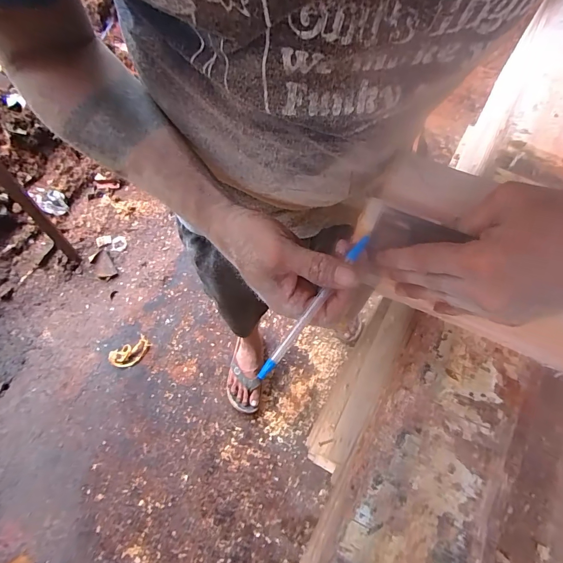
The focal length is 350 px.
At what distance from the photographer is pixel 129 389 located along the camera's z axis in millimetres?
1103

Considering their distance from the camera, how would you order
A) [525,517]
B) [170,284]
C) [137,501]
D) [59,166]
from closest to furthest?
[525,517], [137,501], [170,284], [59,166]

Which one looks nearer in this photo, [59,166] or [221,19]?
[221,19]

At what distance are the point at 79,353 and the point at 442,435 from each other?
1.193 m

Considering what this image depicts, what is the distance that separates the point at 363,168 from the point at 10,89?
1511 mm

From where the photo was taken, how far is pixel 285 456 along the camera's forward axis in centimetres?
103.5

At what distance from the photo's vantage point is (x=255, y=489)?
1004 mm

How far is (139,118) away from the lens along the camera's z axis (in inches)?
11.85

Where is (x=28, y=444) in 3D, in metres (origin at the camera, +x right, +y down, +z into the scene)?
(-0.770, 0.497, 1.065)

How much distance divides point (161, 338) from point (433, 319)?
1005 millimetres

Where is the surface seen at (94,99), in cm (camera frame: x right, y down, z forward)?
(-15.5, -15.1, 29.0)

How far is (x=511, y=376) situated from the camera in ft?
1.050

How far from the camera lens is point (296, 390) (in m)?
1.121

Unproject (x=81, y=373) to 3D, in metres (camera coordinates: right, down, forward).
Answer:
(-0.646, 0.298, 1.132)

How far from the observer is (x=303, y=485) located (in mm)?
1004

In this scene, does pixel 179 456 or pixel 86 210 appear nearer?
pixel 179 456

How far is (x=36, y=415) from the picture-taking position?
109.1 centimetres

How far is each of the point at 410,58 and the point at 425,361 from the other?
0.247 m

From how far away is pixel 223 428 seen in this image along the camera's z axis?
1066 mm

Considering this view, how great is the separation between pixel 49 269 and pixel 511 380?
1454mm

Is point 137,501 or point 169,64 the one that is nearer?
point 169,64

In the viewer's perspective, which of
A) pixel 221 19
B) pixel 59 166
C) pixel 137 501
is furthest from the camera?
pixel 59 166

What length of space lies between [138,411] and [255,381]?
0.371 metres
